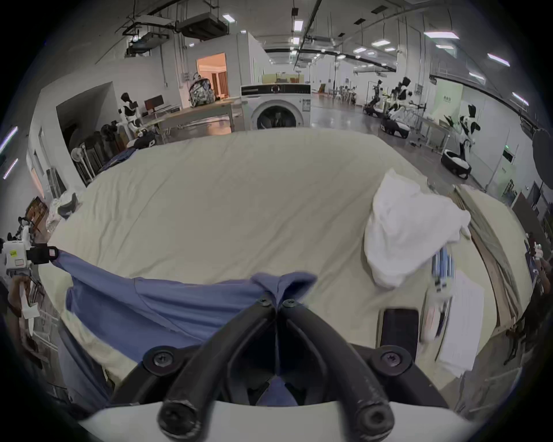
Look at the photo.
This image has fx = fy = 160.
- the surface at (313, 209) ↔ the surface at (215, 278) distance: 25.9 centimetres
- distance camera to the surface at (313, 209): 37.5 centimetres
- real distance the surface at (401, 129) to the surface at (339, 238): 425.7 centimetres
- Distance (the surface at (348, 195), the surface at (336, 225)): 11.9 centimetres
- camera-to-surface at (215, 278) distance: 27.4 centimetres
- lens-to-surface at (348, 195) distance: 40.5 centimetres
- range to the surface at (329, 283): 25.6 centimetres
